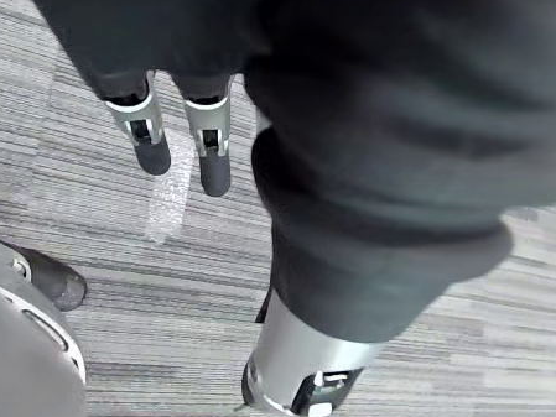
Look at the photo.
From the camera, the point at (503, 287) is more distant than the point at (549, 184) by 30.2 in.
From the camera, the point at (170, 277) is more distant than the point at (388, 167) by 18.7 in.
From where the picture was taken, the point at (351, 178) is about 2.4 in away.
